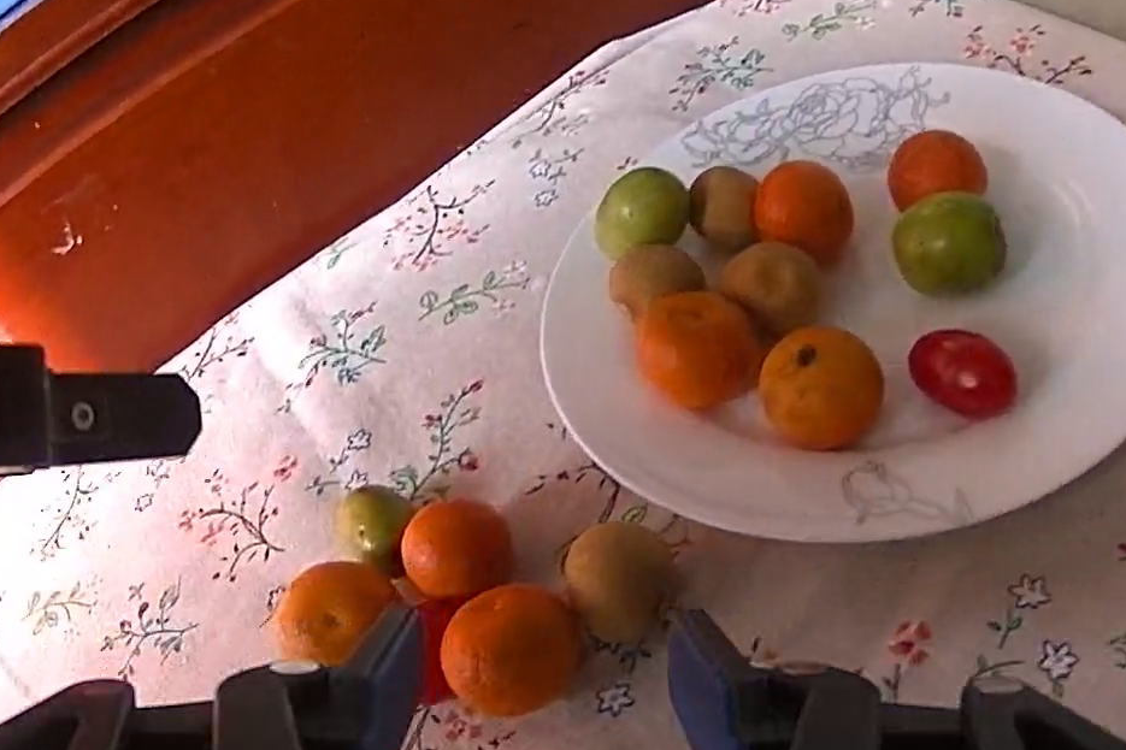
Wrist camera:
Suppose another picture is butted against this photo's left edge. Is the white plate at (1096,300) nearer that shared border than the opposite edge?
no
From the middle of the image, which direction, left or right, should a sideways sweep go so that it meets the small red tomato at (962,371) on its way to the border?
right
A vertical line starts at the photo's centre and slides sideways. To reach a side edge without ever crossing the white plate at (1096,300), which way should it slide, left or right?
left
